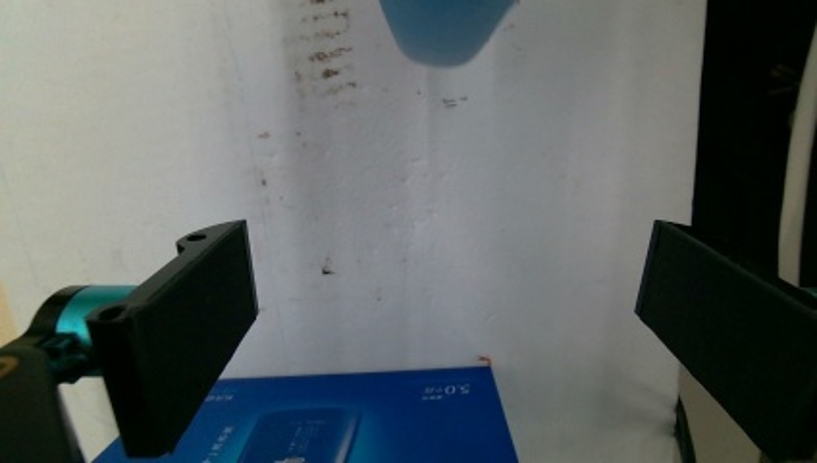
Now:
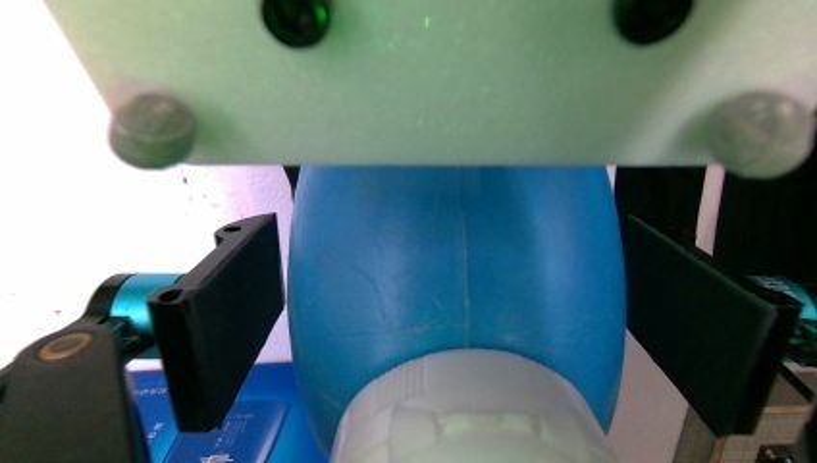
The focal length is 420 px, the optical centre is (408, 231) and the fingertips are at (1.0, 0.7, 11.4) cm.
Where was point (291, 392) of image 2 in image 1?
[361, 401]
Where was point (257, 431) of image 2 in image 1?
[330, 436]
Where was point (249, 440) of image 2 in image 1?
[324, 445]
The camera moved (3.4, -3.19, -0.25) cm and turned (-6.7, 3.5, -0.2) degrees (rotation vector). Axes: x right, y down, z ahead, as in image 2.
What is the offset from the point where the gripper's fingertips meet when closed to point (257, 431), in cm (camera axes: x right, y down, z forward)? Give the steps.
Same point in image 1: (330, 436)
Lens distortion: small
Without the rotation = (330, 436) rotated by (6.7, -3.5, 0.2) degrees = (307, 380)
Parallax in y = 380 - 431 = -51 px
Pixels from centre = 380 - 231 = 149 px
Depth = (focal length · move down - pixels from centre · move ahead) / parallax = (420 · (-3.19) - 149 · (-0.25)) / (-51) = (-1339.8 - (-37.25)) / (-51) = -1302.55 / (-51) = 25.5 cm
Right of the camera = (x - centre x) · depth / focal length = (257 - 408) · 25.5 / 420 = -9.2 cm
Down from the camera = (y - centre y) · depth / focal length = (431 - 231) · 25.5 / 420 = 12.1 cm
Offset = (right, down, depth) - fingertips = (-9.2, 12.1, 25.5) - (1.0, 0.7, 11.4) = (-10.2, 11.4, 14.1) cm
Between the fingers? no
